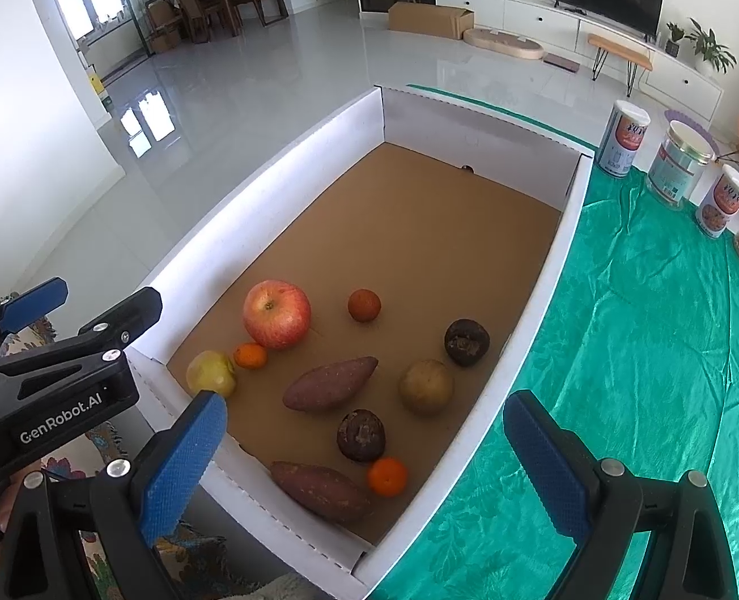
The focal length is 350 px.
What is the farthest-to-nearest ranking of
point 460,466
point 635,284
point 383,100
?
point 383,100, point 635,284, point 460,466

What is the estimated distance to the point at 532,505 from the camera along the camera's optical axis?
0.237 meters

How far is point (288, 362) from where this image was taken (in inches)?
12.52

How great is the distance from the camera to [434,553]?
0.226 m

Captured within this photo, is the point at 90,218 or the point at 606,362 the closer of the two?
the point at 606,362

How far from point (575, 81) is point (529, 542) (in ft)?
8.184

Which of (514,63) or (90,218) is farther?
(514,63)

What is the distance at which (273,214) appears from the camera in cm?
37.4

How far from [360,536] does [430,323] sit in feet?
0.663

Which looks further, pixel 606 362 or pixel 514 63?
pixel 514 63

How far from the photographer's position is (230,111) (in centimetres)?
170.8

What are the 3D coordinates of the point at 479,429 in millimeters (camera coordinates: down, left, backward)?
(76, -64, -188)

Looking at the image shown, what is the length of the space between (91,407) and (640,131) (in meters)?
0.623

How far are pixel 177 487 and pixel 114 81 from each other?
16.989 ft

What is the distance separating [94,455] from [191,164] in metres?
1.436

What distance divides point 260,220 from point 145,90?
3.340 m

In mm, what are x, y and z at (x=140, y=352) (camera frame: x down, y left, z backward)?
(53, 227, -291)

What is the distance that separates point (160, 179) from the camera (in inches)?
56.19

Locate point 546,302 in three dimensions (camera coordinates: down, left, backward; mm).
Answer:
(2, -125, -225)

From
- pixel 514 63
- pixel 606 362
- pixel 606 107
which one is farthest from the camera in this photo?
pixel 514 63

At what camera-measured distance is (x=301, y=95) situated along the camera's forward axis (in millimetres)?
1704

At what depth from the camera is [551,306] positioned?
33.2cm

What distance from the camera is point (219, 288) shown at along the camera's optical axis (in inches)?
14.03
